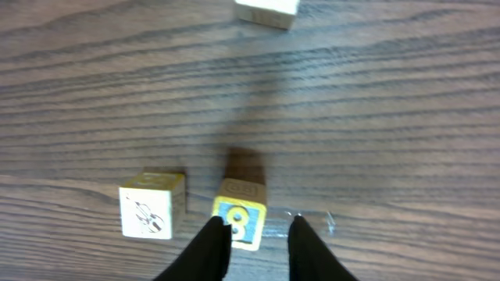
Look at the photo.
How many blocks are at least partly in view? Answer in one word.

Three

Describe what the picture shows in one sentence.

A dark gripper reaches towards small pale blocks on a brown wood-grain surface, with one of the blocks right by its fingertips.

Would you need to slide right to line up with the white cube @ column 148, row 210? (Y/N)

N.

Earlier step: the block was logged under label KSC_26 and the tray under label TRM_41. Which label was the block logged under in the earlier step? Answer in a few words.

Label KSC_26

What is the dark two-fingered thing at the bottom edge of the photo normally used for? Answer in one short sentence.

It is used for gripping and picking up objects.

